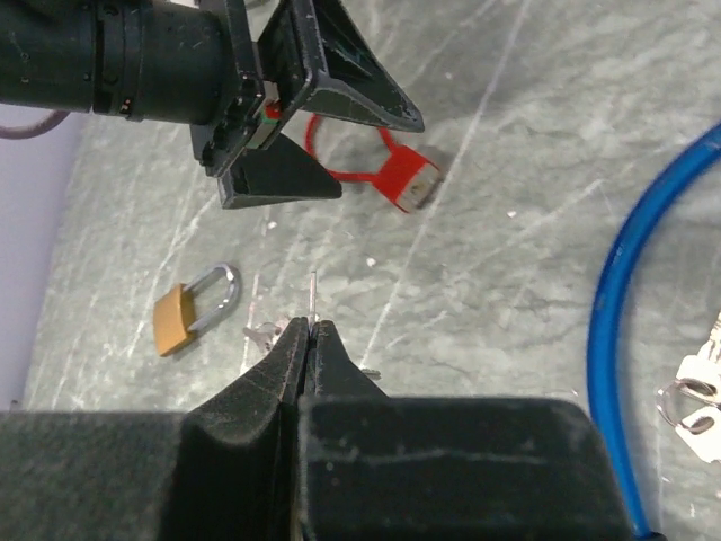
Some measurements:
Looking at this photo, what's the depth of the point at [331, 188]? Somewhere near 0.333m.
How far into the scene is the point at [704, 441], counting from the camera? 0.204m, roughly.
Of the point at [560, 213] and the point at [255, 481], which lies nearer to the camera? Going with the point at [255, 481].
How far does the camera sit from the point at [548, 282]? Depth: 0.256m.
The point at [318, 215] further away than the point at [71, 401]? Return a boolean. False
